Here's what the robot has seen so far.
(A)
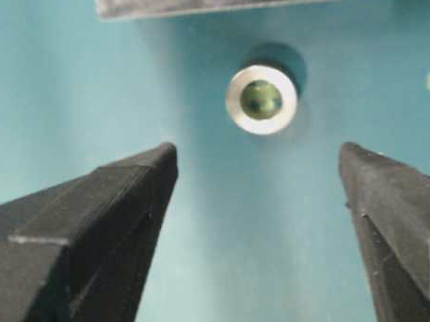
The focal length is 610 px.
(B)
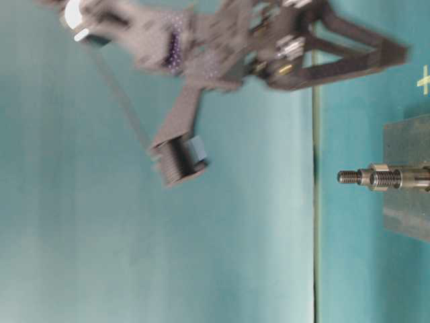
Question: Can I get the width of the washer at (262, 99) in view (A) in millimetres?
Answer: 24

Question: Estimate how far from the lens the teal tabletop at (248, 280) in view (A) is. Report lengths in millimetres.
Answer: 249

